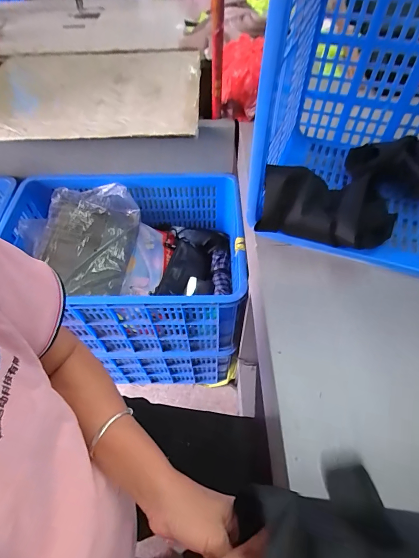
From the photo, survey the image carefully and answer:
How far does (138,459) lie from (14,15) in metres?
1.589

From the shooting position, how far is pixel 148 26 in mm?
1261

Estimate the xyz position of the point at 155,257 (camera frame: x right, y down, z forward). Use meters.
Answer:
(-0.158, -0.061, 0.918)

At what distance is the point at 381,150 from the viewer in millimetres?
573

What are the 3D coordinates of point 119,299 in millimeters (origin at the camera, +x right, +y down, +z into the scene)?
(-189, 42, 661)

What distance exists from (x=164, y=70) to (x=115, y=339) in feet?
2.550

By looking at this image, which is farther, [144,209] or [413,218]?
[144,209]

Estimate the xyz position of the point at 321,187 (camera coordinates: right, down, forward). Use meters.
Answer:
(0.177, -0.145, 0.498)

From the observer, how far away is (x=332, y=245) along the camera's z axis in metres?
0.519

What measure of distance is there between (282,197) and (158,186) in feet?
1.562

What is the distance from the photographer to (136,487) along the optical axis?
32.7 centimetres

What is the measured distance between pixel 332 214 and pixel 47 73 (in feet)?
3.167

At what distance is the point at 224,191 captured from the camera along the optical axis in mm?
902

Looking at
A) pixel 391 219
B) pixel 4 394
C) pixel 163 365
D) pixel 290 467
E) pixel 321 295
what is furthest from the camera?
pixel 163 365

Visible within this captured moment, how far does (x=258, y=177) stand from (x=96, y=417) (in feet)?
1.356

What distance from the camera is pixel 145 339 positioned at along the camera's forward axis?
2.772 feet

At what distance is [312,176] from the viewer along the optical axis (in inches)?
19.42

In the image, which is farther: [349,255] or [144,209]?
[144,209]

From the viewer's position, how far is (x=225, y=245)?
101.8 cm

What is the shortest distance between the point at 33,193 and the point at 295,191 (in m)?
0.739

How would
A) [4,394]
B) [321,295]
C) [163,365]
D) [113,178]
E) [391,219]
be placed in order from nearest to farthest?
[4,394], [321,295], [391,219], [113,178], [163,365]

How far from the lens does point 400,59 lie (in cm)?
54.1
